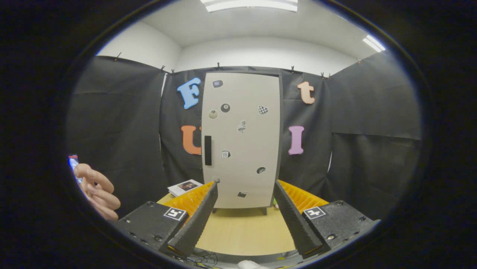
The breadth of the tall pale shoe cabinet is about 37cm.
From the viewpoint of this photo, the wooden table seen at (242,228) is 51cm away.
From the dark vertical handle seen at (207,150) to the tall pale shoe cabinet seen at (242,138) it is 18cm.
